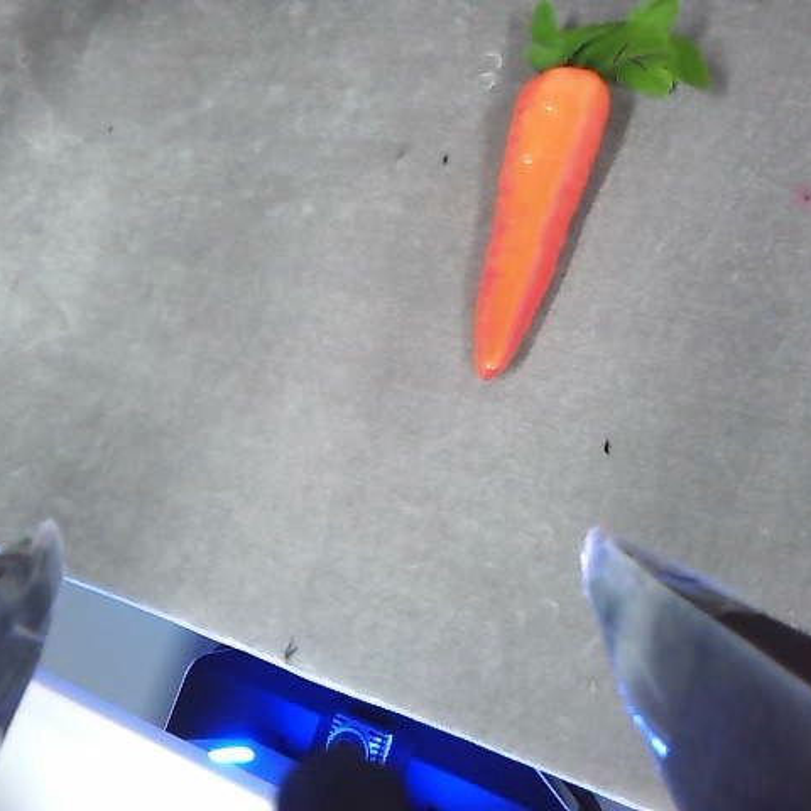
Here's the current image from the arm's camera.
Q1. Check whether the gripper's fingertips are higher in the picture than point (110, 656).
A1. Yes

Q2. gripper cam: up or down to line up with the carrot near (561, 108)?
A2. Up

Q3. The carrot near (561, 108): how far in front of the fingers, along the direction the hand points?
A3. 23.4 centimetres

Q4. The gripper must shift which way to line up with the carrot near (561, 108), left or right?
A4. Right

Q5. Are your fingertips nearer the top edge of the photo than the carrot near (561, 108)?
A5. No

